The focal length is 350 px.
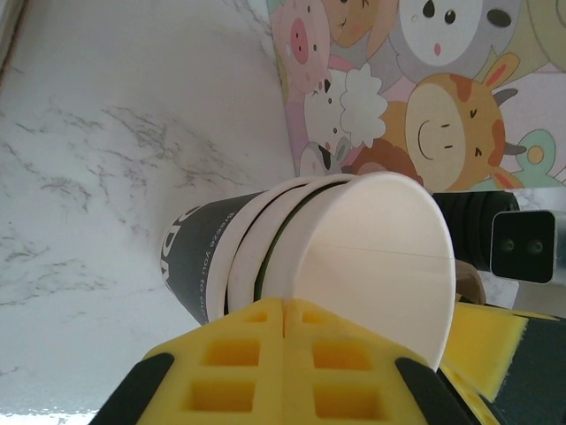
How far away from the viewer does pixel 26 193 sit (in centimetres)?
18.7

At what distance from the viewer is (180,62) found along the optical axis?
0.750 feet

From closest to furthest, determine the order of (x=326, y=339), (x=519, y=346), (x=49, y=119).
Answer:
(x=326, y=339) → (x=519, y=346) → (x=49, y=119)

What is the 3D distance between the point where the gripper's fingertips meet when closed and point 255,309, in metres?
0.015

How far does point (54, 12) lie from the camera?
0.192 meters

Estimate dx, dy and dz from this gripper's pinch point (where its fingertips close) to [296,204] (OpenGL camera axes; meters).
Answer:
(0.004, 0.032, -0.021)

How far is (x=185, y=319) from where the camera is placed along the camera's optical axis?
0.233 m

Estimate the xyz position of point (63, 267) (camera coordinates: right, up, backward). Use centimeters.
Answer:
(-12.5, -3.2, -19.6)

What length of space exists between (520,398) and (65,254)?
0.229m

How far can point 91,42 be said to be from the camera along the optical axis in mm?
201

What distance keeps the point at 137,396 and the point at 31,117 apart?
0.194 metres

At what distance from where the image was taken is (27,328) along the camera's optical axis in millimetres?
188

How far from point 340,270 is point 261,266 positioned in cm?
5.7

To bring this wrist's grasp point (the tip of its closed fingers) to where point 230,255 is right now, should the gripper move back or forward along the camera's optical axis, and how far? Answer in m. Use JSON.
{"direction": "forward", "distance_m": 0.030}

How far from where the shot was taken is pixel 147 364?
61 mm

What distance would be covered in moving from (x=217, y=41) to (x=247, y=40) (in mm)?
24

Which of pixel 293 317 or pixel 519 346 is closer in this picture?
pixel 293 317

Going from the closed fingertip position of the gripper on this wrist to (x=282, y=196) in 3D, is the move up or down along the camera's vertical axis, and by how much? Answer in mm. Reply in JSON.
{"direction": "up", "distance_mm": 35}

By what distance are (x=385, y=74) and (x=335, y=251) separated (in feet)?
0.336

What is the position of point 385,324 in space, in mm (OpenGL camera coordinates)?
(46, -50, -153)

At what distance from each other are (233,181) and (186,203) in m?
0.038

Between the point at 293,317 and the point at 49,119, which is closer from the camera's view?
the point at 293,317

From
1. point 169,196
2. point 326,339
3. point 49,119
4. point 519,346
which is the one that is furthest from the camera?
point 169,196

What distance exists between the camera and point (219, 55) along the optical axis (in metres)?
0.243

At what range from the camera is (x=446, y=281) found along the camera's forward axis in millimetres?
141

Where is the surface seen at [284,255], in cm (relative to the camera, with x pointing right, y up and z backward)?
(0.1, -1.3, -10.1)

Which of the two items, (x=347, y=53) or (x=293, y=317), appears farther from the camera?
(x=347, y=53)
